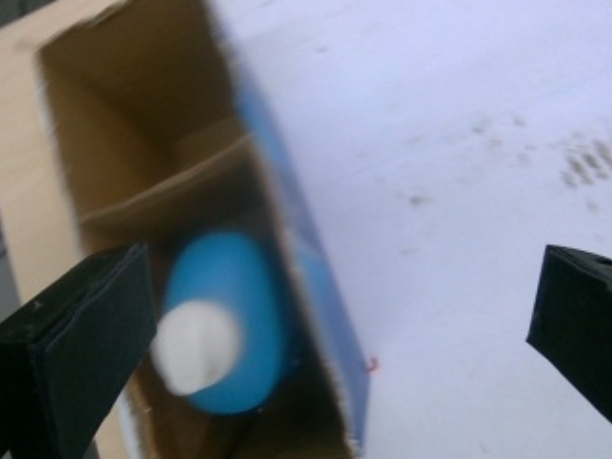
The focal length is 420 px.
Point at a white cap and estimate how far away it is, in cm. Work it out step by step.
Pixel: (197, 339)
Opposite edges: (174, 308), (217, 380)
Span in the image = √((217 − 174)² + (380 − 308)²) = 84 px
Actual span ≈ 3.3 cm
Distance from the camera = focal length × actual span / span in the image = 420 × 3.3 / 84 = 16.5 cm
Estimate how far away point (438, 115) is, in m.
0.339
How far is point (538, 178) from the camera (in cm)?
32.2
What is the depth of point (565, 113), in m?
0.324
